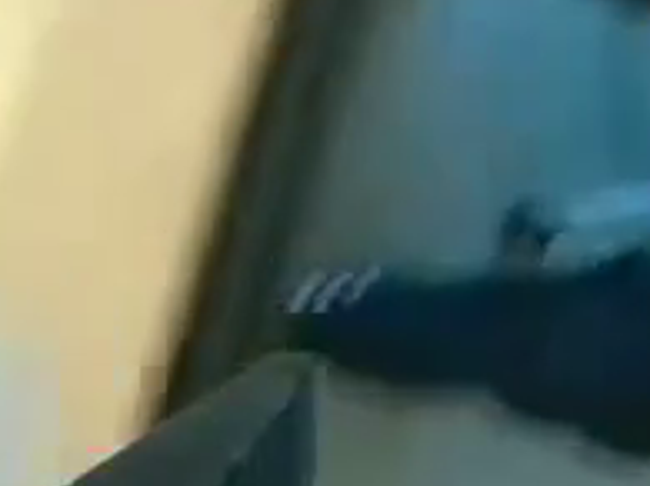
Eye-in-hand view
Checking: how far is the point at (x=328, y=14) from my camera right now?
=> about 28.0 cm
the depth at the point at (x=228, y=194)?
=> about 27.5 cm
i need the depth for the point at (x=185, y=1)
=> about 26.6 cm
